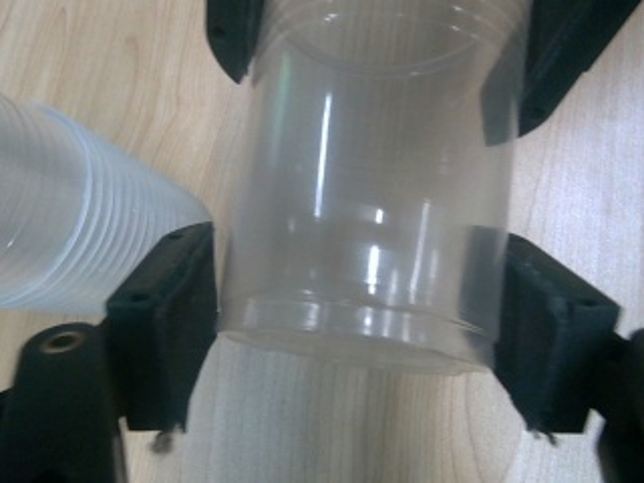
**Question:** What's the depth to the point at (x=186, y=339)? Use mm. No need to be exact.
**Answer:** 81 mm

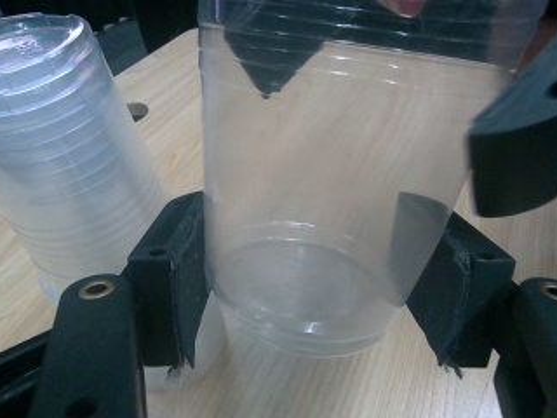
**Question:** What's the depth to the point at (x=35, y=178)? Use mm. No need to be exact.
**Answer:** 113 mm

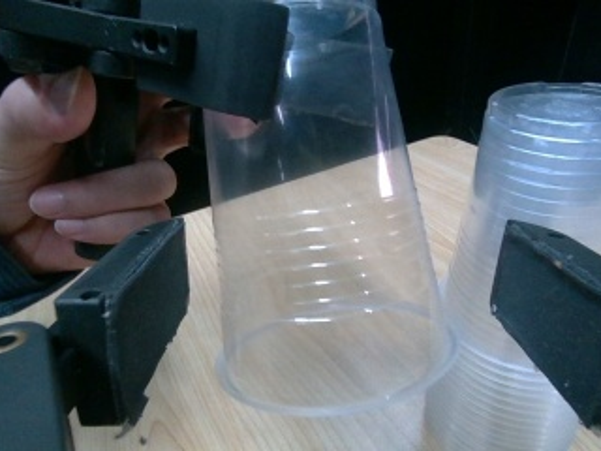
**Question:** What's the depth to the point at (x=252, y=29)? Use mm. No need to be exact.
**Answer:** 81 mm

